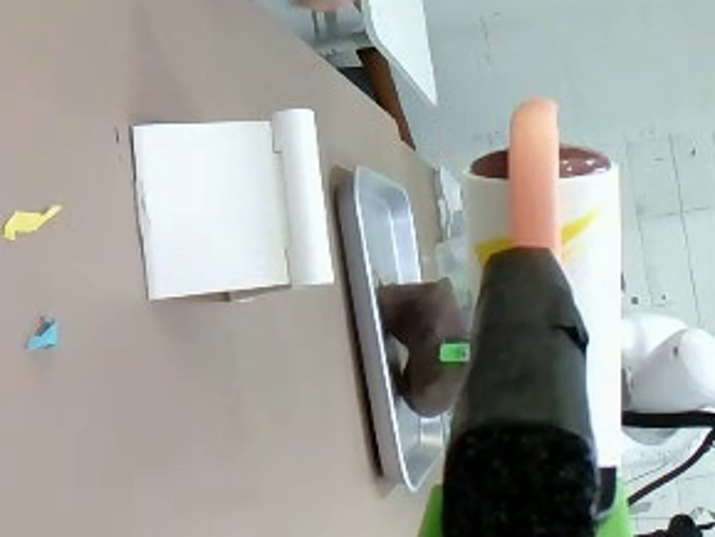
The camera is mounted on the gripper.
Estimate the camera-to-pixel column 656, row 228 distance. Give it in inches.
about 160.8 inches

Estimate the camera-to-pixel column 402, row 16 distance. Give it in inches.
about 63.1 inches

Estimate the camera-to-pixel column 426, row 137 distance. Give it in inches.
about 173.1 inches

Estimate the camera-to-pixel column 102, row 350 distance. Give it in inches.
about 17.8 inches

